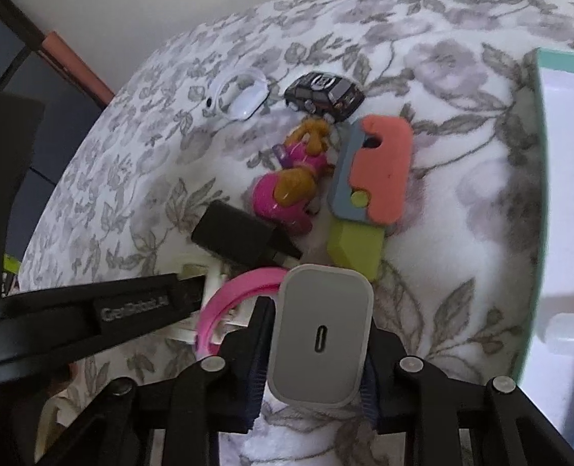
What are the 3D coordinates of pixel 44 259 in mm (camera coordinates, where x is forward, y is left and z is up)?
(438, 441, -51)

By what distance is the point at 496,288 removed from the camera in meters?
0.124

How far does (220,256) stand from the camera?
16.9cm

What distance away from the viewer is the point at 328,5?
31.7 cm

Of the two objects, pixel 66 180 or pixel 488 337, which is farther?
pixel 66 180

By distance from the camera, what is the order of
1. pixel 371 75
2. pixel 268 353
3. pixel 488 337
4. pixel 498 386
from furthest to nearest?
pixel 371 75 → pixel 488 337 → pixel 268 353 → pixel 498 386

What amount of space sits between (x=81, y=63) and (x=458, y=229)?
166.4 cm

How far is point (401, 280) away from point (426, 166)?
0.070m

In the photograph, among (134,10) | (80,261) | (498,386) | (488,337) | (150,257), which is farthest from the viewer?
(134,10)

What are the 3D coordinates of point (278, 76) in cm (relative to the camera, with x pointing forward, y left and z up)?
(28.6, 1.0, 15.6)

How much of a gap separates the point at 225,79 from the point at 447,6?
232 mm

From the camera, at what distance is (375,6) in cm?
27.1

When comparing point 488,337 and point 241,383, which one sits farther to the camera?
point 488,337

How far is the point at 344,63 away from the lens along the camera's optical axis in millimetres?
245

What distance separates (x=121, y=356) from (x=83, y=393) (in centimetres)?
8.7

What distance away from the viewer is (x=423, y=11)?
0.231 meters

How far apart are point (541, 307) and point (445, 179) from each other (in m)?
0.089

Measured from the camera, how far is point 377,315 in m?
0.149

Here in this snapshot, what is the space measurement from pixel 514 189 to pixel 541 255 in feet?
0.170

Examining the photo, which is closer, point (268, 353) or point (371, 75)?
point (268, 353)

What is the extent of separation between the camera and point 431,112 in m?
0.181

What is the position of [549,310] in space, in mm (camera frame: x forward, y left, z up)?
(102, -119, -37)

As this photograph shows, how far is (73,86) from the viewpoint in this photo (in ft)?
3.586
